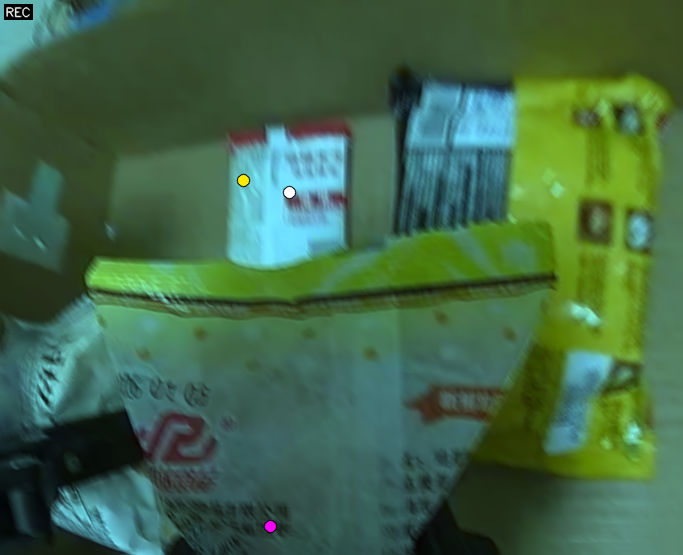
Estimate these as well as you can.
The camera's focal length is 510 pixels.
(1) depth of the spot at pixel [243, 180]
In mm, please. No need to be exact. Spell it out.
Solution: two hundred thirty-five millimetres
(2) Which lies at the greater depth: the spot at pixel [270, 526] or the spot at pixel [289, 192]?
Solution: the spot at pixel [289, 192]
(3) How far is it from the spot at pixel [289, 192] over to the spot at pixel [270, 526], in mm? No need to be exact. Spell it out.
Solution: one hundred sixty-eight millimetres
